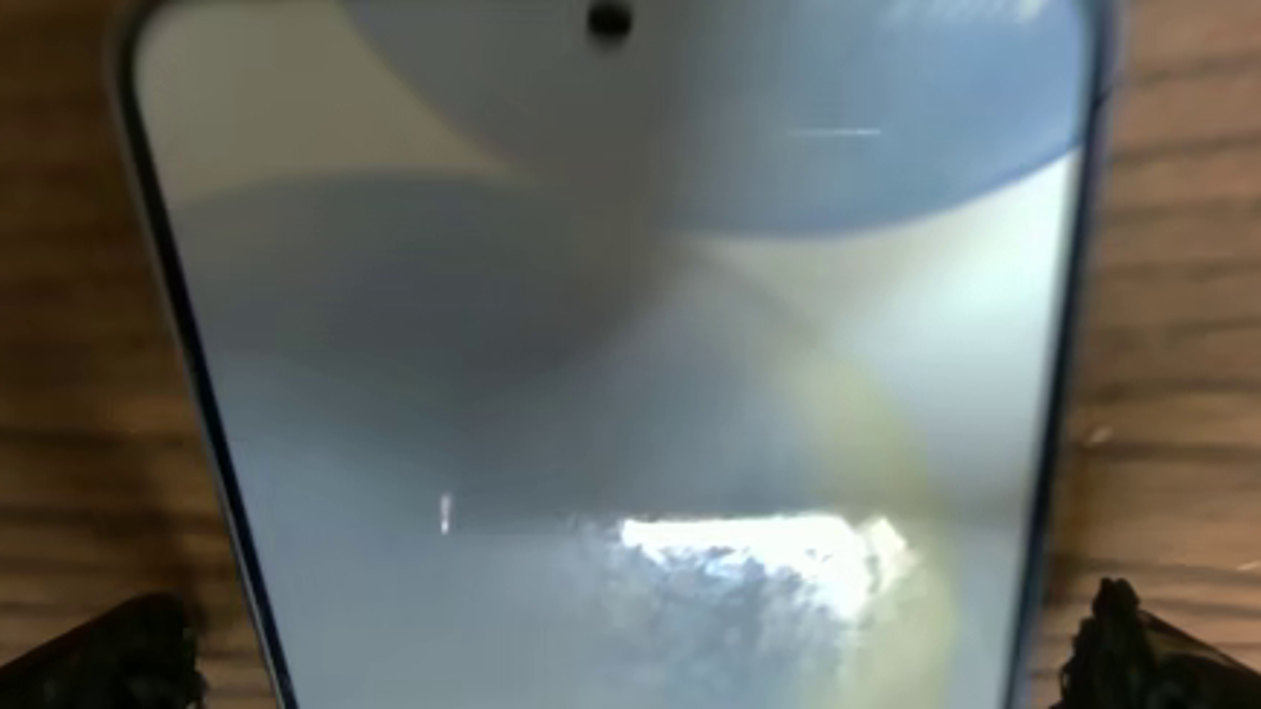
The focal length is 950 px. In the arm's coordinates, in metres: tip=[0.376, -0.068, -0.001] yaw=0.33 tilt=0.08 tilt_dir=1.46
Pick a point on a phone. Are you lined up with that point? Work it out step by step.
Phone: at (620, 216)
Going straight down, the gripper lands at: (639, 615)
Gap right in the image ~ -0.002 m
Gap up in the image ~ 0.043 m
Image right, in the arm's axes = (cos(yaw), sin(yaw)) = (cos(0.33), sin(0.33)) = (0.946, 0.324)
Image up, in the arm's axes = (-sin(yaw), cos(yaw)) = (-0.324, 0.946)
Move = gap right * image right + gap up * image up = -0.002 * (0.946, 0.324) + 0.043 * (-0.324, 0.946) = (-0.016, 0.040) m
Goal = tip + move = (0.376, -0.068) + (-0.016, 0.040) = (0.360, -0.028) m
Distance to move = sqrt((-0.016)**2 + 0.040**2) = 0.043 m
Lined up (within 0.02 m)? 0.043 >= 0.02, so no
